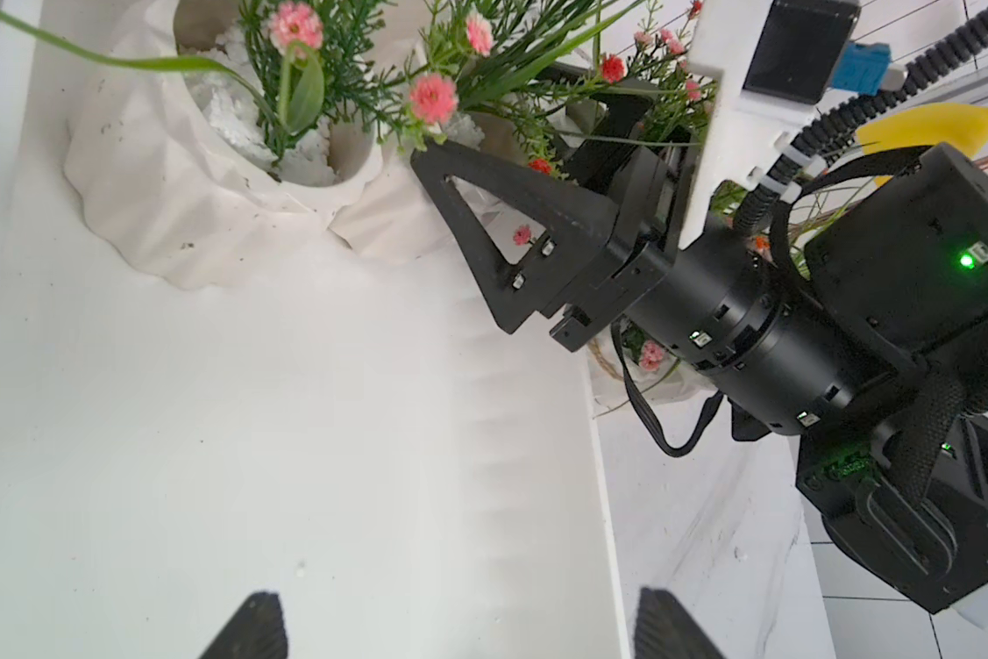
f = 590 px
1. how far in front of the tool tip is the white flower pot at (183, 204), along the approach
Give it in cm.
11.0 centimetres
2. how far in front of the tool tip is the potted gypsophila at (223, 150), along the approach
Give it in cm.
10.5 centimetres
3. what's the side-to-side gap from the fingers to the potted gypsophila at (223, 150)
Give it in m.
left: 0.064 metres
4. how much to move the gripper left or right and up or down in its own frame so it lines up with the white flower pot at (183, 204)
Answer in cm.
left: 8.1 centimetres and up: 2.6 centimetres
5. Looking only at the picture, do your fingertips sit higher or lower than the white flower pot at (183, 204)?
lower
